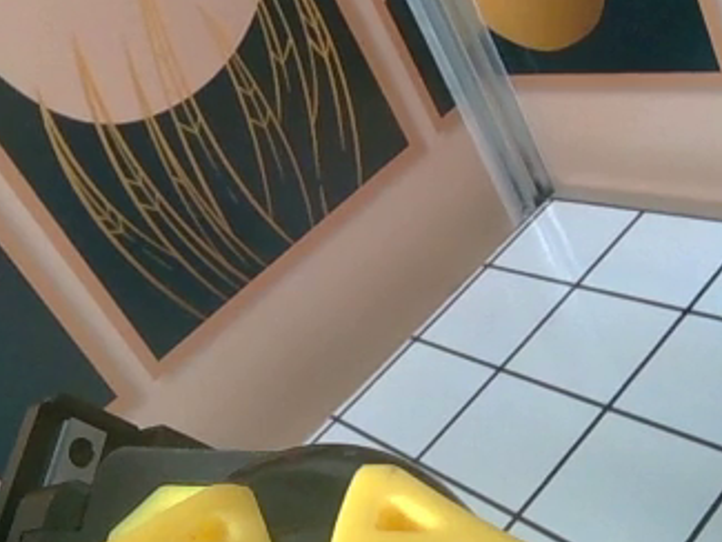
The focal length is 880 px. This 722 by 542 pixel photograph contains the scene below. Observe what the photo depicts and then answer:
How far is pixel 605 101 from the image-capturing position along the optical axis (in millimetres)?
771

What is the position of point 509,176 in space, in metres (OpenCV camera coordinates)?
(0.148, -0.096, 0.892)

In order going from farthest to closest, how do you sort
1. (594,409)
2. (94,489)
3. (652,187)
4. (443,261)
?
(443,261), (652,187), (594,409), (94,489)

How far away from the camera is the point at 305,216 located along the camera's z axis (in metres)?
0.774

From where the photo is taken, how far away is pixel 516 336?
718mm

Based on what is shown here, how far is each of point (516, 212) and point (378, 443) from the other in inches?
13.00

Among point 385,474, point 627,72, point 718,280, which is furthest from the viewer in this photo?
point 627,72

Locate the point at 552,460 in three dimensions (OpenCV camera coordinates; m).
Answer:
(0.125, 0.125, 0.602)

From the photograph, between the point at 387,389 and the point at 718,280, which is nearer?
the point at 718,280

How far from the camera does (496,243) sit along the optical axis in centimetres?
84.2

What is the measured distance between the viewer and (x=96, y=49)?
2.097ft

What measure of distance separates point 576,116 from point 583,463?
0.348 meters

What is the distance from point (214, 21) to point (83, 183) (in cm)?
16.9

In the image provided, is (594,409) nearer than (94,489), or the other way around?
(94,489)

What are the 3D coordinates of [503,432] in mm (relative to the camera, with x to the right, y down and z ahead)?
(99, 113, 641)

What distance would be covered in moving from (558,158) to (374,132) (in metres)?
0.192

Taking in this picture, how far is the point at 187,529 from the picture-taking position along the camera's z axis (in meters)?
0.080

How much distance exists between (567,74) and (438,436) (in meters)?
0.341

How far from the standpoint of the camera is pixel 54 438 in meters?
0.169

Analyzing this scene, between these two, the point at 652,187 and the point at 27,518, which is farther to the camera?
the point at 652,187

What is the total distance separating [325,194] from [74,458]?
24.53 inches

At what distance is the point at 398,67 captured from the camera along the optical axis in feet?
2.641

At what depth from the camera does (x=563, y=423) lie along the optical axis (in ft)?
2.045
